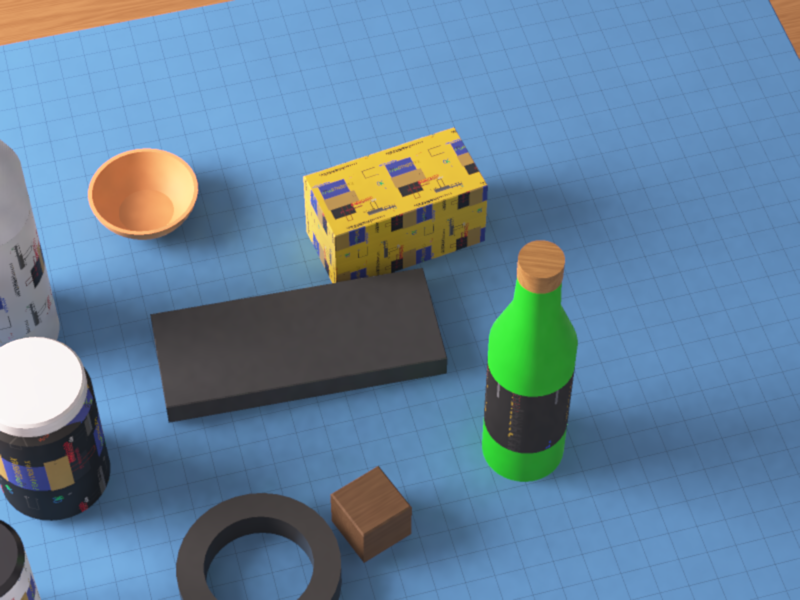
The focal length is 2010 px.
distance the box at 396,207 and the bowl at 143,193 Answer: 0.7 ft
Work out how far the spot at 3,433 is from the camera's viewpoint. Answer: 4.4 ft
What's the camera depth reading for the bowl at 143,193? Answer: 5.2 ft
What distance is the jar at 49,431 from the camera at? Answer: 4.4 ft
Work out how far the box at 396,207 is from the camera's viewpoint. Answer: 4.9 ft
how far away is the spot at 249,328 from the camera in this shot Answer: 4.9 ft
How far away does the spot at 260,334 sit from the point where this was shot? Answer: 4.9 ft
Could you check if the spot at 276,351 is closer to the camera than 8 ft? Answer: Yes
